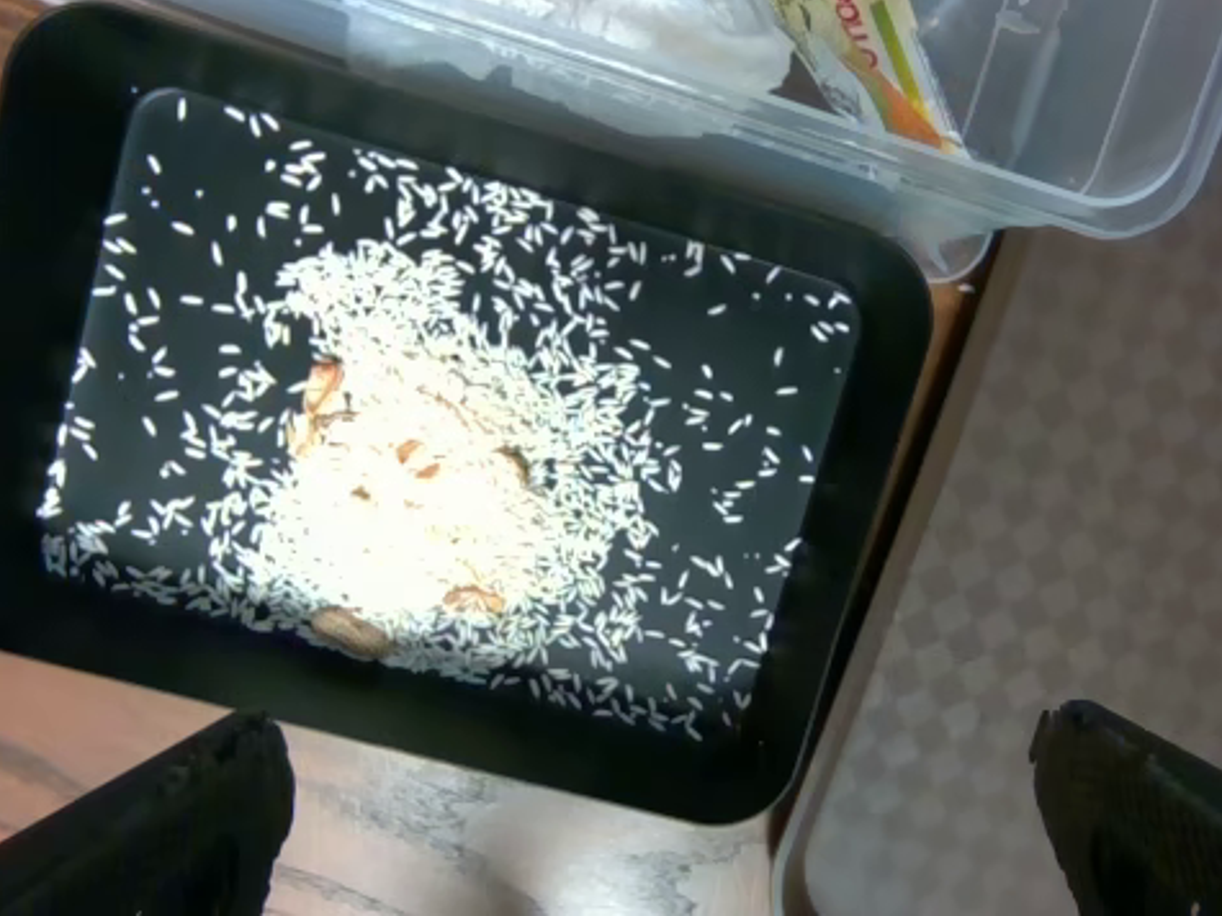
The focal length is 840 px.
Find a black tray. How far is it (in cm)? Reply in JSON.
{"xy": [99, 55], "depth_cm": 24.3}
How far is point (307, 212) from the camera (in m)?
0.273
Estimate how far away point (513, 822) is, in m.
0.302
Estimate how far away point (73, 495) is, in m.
0.278
